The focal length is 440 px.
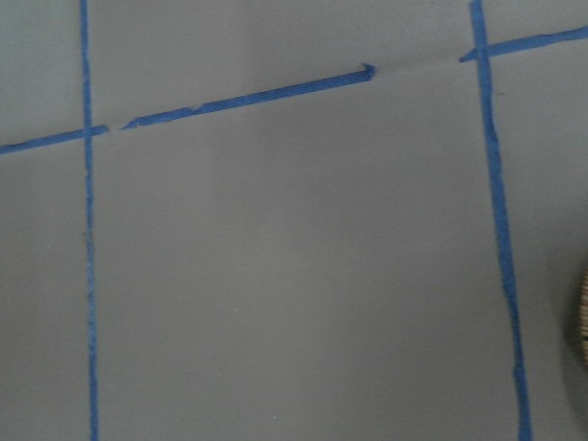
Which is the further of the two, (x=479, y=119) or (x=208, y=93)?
(x=208, y=93)

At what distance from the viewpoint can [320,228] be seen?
0.393m

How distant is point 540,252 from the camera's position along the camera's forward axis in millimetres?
340

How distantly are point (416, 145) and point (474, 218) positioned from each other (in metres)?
0.076

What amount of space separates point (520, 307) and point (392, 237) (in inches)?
4.35

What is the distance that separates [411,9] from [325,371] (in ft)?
1.056

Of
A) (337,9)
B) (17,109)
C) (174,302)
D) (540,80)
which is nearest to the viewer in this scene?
(540,80)

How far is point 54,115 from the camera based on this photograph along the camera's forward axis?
1.611 ft

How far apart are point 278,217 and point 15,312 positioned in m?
0.322

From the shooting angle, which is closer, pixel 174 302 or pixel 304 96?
pixel 304 96

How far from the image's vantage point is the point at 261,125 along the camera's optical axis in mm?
416

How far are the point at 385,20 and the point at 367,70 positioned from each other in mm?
46

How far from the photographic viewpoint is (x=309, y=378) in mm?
388

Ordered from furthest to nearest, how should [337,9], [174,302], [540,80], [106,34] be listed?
1. [106,34]
2. [174,302]
3. [337,9]
4. [540,80]

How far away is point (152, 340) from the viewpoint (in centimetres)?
43.6

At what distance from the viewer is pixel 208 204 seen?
0.428 meters

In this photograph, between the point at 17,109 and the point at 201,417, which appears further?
the point at 17,109

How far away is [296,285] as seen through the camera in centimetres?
39.6

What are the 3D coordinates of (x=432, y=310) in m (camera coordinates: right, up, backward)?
(0.113, -0.073, -0.361)

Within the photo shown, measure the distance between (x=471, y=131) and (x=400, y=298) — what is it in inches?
5.85

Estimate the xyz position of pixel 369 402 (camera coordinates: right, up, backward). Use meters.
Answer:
(0.063, -0.152, -0.372)

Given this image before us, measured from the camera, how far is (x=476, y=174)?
0.357 meters

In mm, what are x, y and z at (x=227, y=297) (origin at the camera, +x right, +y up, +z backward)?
(-62, -72, -415)
